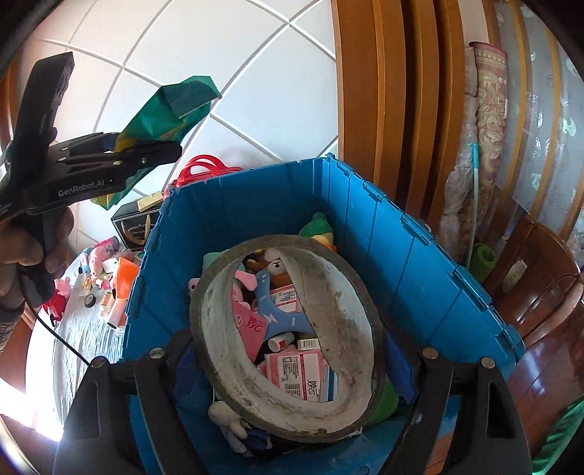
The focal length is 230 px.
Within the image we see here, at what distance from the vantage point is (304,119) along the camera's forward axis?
709 mm

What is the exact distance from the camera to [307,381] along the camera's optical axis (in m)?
0.279

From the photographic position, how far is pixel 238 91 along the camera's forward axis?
0.609 metres

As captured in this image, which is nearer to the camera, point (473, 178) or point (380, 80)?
point (380, 80)

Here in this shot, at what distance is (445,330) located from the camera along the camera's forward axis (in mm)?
234

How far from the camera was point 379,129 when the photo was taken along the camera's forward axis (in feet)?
2.080

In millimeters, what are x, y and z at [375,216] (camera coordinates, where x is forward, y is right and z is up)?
(375, 149, 54)

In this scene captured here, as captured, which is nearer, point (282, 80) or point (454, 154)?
point (282, 80)

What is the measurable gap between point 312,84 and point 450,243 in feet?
3.220

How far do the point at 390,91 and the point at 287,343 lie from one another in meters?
0.741

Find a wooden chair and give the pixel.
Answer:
(540,263)

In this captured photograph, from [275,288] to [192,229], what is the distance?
9.56 inches

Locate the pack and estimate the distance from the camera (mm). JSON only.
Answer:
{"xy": [171, 110], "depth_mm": 109}

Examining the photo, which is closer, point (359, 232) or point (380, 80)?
point (359, 232)

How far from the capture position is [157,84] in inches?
20.64

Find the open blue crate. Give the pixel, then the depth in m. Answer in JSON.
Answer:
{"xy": [402, 249], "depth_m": 0.317}

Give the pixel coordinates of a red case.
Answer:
(203,168)

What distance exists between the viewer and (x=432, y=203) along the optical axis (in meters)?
0.826

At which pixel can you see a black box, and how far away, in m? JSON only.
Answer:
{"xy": [135, 223], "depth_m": 0.714}

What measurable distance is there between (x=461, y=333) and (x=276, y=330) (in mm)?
308

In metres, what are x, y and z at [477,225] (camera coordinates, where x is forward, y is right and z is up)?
(0.862, 0.958, 0.110)

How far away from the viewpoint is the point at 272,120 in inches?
27.52

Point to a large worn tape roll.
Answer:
(328,311)
